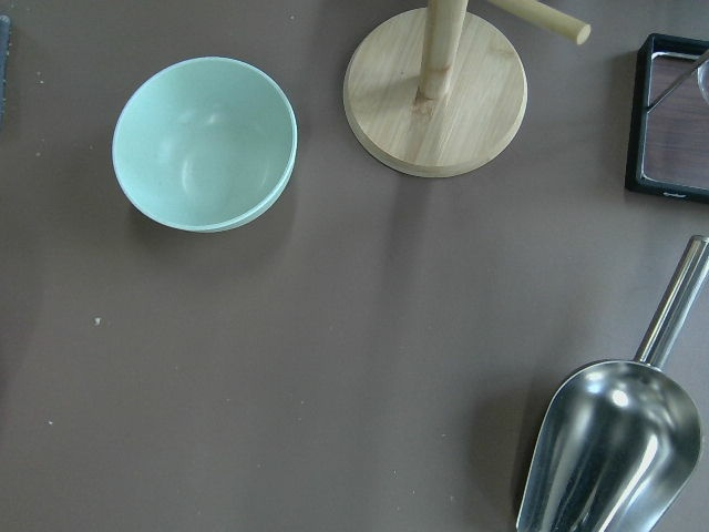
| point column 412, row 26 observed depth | 43 cm. |
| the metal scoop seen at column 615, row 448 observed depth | 34 cm. |
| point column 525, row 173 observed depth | 41 cm. |
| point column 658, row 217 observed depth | 40 cm. |
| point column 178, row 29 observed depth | 45 cm. |
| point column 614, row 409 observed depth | 35 cm. |
